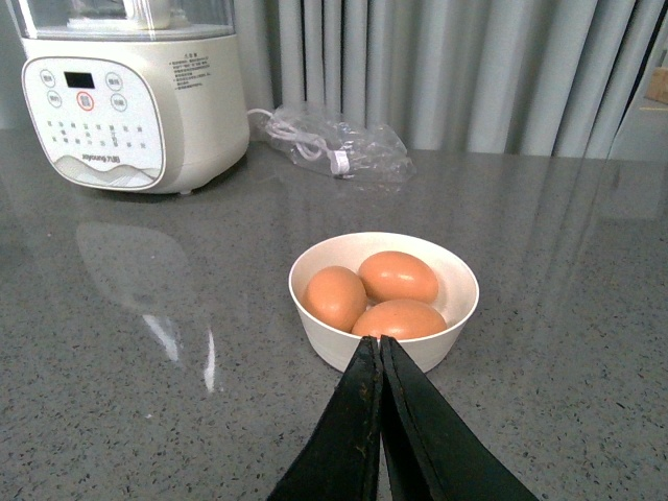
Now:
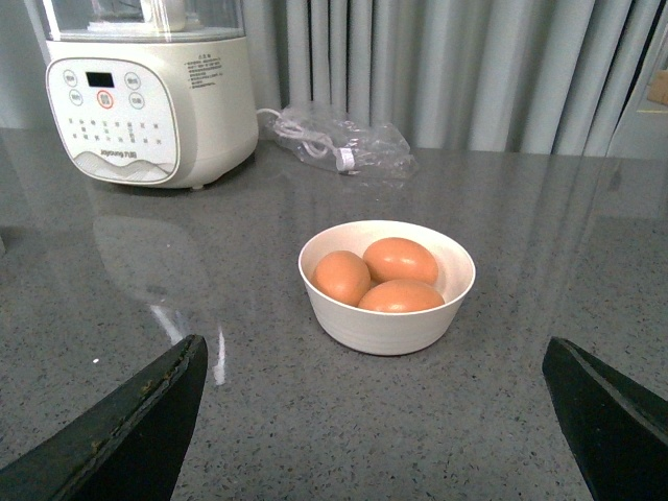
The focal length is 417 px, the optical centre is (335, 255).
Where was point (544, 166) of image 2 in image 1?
[544, 169]
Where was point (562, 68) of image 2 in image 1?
[563, 68]
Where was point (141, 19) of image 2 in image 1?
[123, 15]
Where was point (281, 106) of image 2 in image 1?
[273, 106]
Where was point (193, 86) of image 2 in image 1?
[179, 87]
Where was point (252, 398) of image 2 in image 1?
[238, 432]
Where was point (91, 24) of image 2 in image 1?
[70, 21]
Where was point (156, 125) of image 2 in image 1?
[139, 128]
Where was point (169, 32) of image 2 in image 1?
[153, 30]
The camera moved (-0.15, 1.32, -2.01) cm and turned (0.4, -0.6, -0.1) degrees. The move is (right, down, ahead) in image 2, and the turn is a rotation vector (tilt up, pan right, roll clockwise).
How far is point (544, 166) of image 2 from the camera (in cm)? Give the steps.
Match in image 1: (544, 169)
Lens distortion: small
Without the rotation = (544, 169) rotated by (-0.4, 0.6, 0.1) degrees = (549, 172)
Disparity in y = 172 - 166 = 6 px, too small to triangulate
Depth by eye ≈ 60.5 cm
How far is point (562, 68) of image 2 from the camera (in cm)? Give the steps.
Match in image 1: (563, 68)
Lens distortion: small
Without the rotation = (563, 68) rotated by (-0.4, 0.6, 0.1) degrees = (568, 71)
Disparity in x = 568 - 562 = 6 px, too small to triangulate
Depth by eye ≈ 59.6 cm
